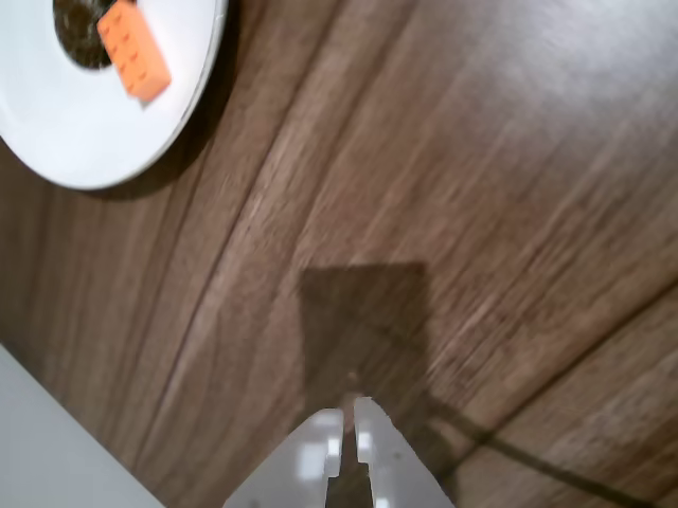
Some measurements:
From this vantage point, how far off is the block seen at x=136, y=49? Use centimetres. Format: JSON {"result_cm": 15.6}
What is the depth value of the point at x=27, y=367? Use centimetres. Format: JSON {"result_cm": 29.6}
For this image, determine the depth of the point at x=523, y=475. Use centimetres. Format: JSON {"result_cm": 14.4}
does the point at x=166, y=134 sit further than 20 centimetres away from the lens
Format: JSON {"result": false}
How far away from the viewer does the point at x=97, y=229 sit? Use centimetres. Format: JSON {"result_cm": 22.0}
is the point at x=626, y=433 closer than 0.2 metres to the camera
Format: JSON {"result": true}
